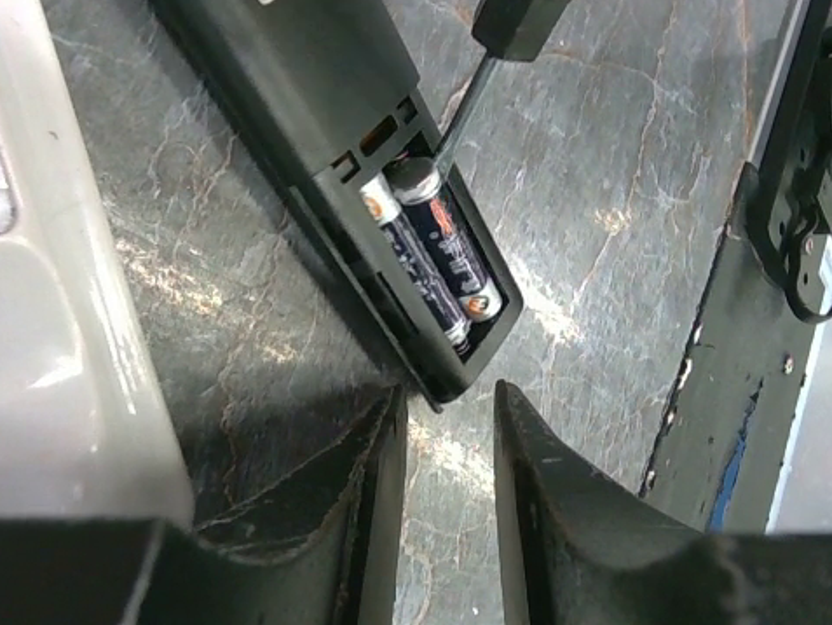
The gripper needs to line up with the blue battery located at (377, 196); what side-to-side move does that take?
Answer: 1.2 cm left.
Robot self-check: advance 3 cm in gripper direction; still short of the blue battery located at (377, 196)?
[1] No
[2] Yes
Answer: [1]
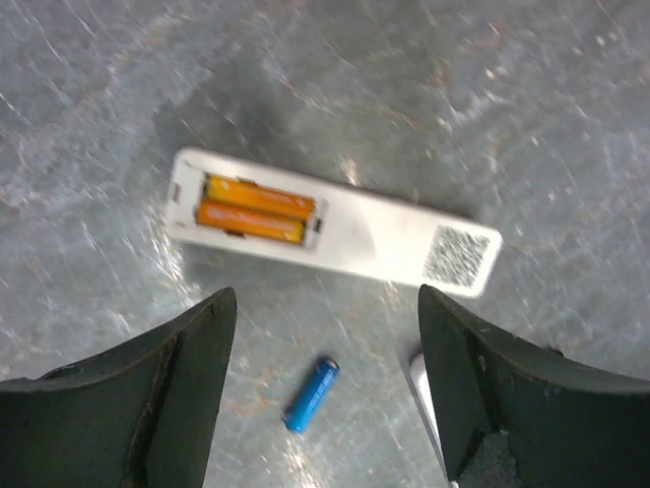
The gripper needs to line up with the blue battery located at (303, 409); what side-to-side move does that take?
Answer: 1.2 cm left.
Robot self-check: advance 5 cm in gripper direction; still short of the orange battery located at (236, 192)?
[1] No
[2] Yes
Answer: [1]
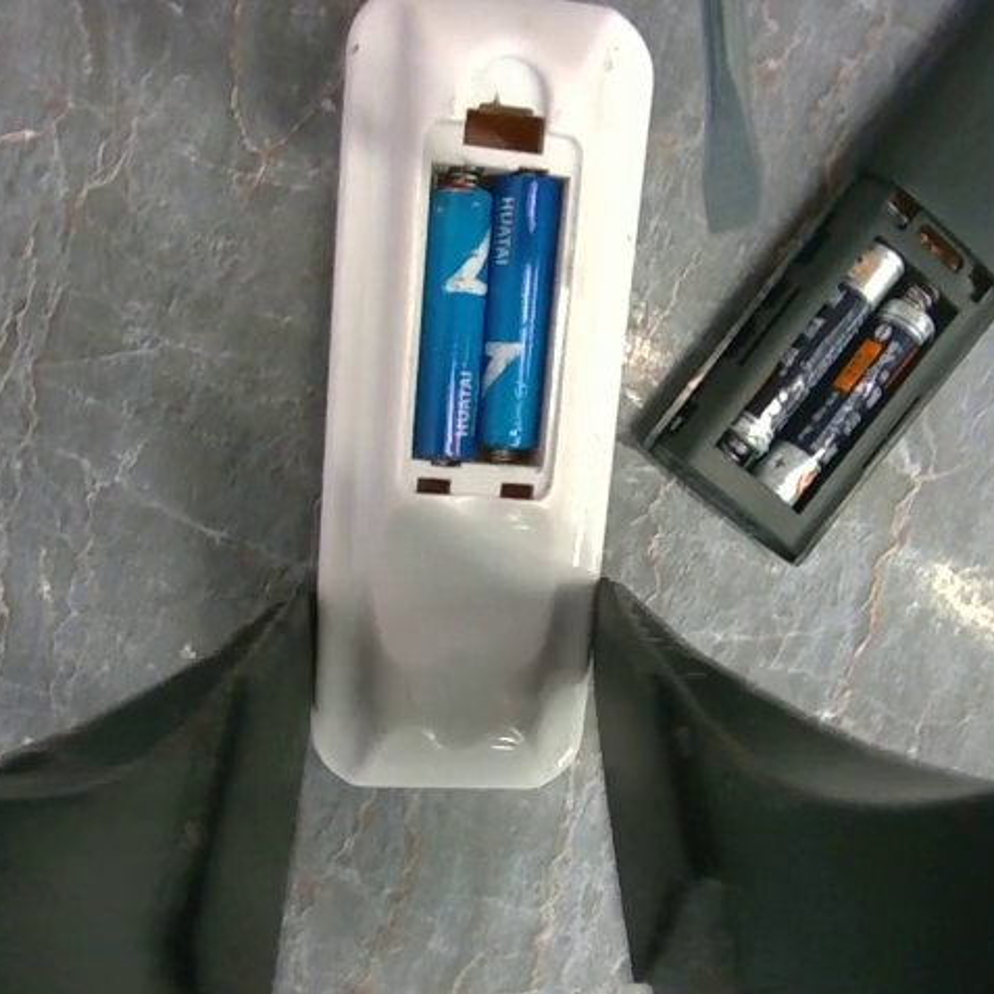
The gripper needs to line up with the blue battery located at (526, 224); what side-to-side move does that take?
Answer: 1.2 cm right.
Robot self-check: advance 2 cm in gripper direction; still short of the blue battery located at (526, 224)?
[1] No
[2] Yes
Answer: [2]
